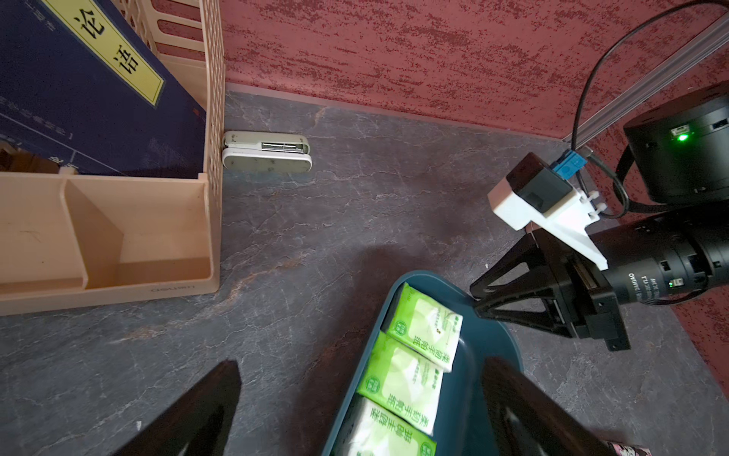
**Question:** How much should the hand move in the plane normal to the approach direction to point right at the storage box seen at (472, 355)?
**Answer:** Right: 5.3 inches / down: 7.2 inches.

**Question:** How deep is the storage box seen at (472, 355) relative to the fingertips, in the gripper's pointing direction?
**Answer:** 5.8 inches.

